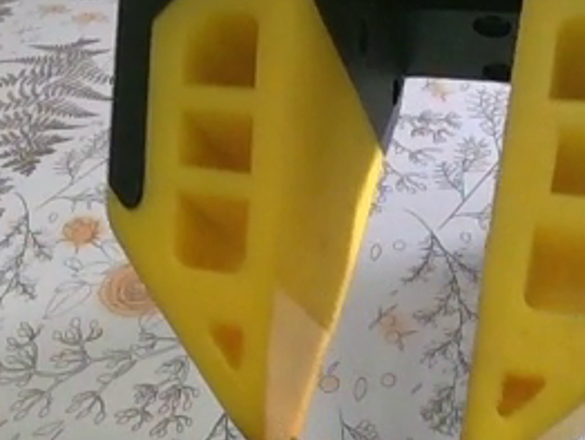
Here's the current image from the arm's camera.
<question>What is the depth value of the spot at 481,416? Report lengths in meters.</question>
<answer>0.100 m</answer>
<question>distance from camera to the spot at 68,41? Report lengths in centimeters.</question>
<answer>59.3 cm</answer>
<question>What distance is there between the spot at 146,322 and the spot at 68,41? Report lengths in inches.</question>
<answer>11.5 in</answer>
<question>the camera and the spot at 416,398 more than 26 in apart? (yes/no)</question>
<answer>No</answer>
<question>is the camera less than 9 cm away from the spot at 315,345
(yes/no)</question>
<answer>No</answer>
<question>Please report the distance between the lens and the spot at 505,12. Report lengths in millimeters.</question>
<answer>144 mm</answer>
